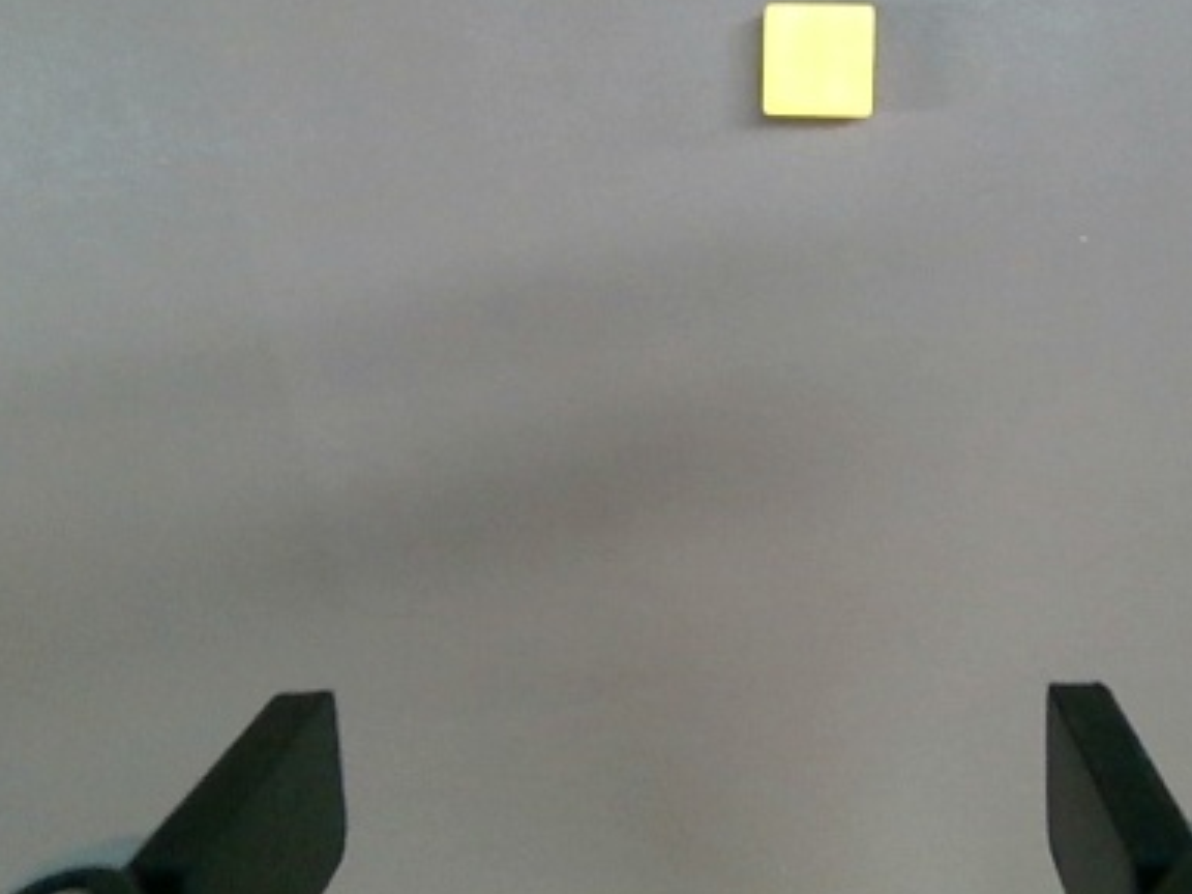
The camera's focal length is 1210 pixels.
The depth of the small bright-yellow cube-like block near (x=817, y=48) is 549 mm.
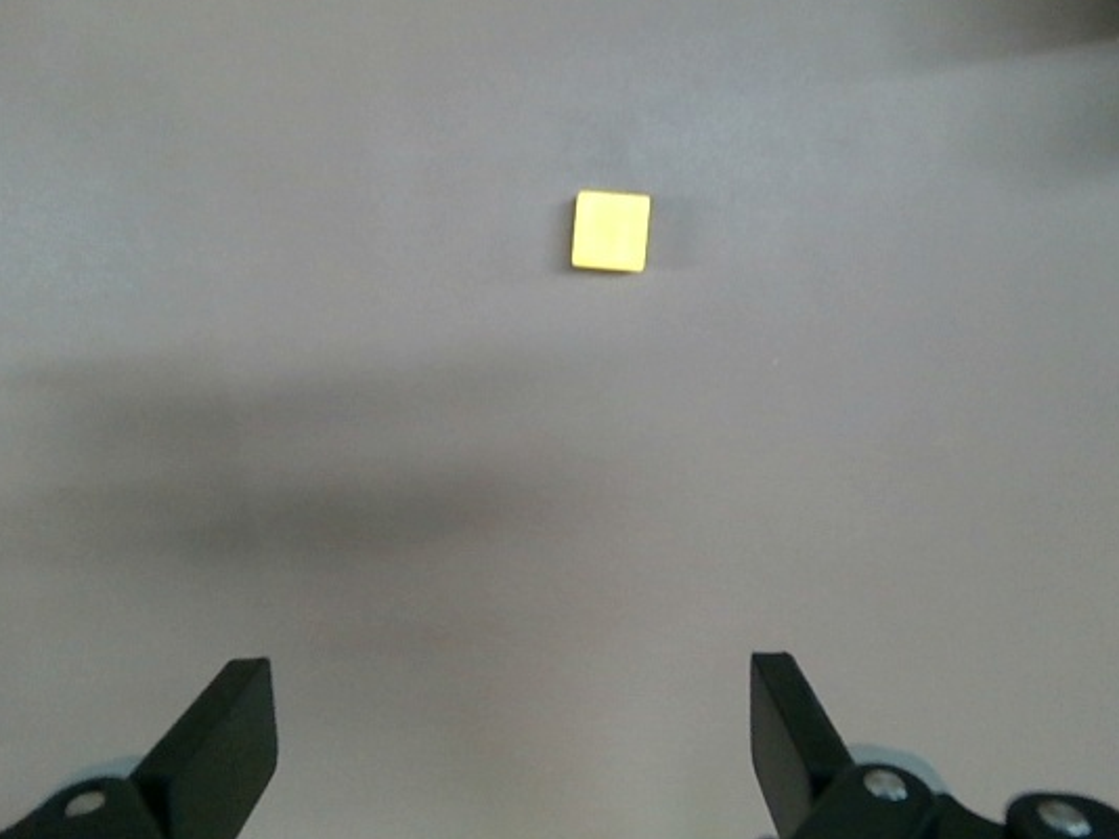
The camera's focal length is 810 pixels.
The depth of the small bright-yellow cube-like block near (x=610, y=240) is 558 mm.
